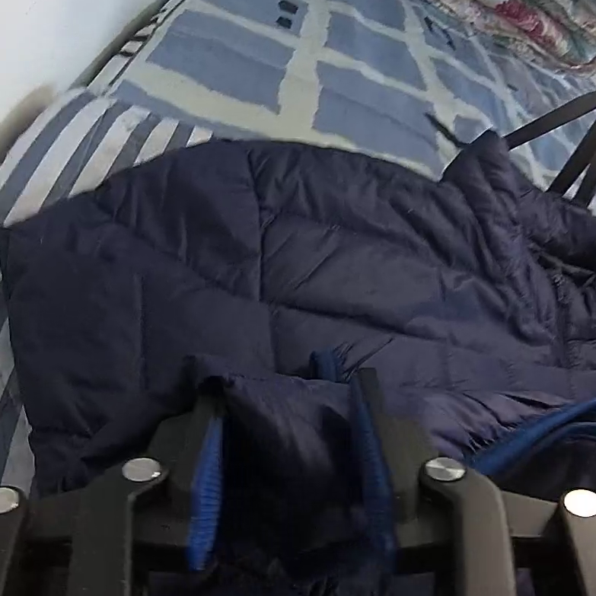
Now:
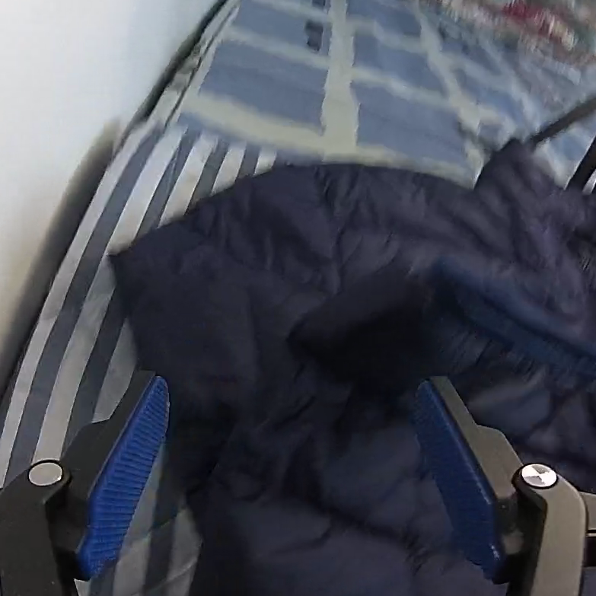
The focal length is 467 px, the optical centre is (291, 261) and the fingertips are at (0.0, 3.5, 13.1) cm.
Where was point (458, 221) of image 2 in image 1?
[414, 219]
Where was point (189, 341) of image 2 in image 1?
[67, 334]
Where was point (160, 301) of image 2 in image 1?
[43, 284]
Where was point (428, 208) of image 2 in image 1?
[380, 202]
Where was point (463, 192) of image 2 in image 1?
[424, 186]
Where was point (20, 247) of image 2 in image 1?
out of view
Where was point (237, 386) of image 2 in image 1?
[114, 393]
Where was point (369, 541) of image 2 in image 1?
out of view
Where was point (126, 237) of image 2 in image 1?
[29, 210]
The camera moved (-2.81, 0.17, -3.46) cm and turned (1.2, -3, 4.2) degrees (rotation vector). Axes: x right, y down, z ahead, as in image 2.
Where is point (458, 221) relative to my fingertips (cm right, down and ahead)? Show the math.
Same point in image 1: (414, 219)
Lens distortion: too large to triangulate
Depth ≈ 30.6 cm
Right of the camera ≈ 11.5 cm
Down from the camera ≈ -2.8 cm
From the fingertips = (right, down, depth) - fingertips = (11.5, -2.8, 30.6) - (0.0, 3.5, 13.1) = (11.5, -6.3, 17.5) cm
Between the fingers? no
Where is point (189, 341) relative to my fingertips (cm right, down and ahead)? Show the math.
Same point in image 1: (67, 334)
Lens distortion: too large to triangulate
Depth ≈ 19.7 cm
Right of the camera = (x - centre x) × depth / focal length = (189 - 291) × 19.7 / 467 = -4.3 cm
Down from the camera = (y - centre y) × depth / focal length = (341 - 261) × 19.7 / 467 = 3.4 cm
From the fingertips = (right, down, depth) - fingertips = (-4.3, 3.4, 19.7) - (0.0, 3.5, 13.1) = (-4.3, -0.1, 6.6) cm
Between the fingers? no
